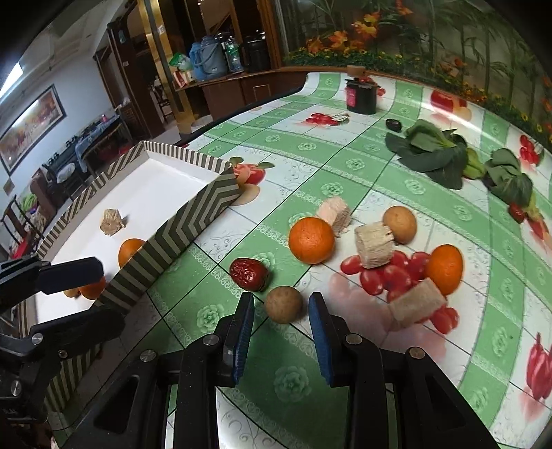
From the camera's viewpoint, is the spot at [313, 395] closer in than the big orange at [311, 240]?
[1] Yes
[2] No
[1]

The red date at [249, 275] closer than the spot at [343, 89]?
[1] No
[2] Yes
[2]

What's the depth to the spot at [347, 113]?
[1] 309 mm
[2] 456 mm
[1]

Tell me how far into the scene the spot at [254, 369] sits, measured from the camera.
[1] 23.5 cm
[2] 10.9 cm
[2]

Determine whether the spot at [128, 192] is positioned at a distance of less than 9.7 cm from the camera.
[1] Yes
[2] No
[2]

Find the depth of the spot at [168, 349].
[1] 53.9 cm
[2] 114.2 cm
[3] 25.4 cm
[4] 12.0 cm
[4]

